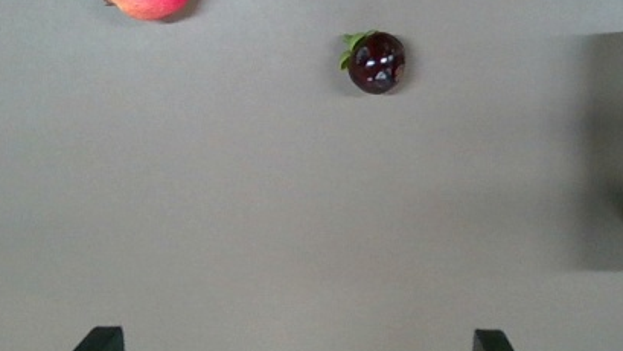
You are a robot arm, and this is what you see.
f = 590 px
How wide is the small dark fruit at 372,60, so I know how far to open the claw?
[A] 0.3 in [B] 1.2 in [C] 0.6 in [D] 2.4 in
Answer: [D] 2.4 in
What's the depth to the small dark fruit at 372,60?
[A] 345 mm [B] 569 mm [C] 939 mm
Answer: [B] 569 mm
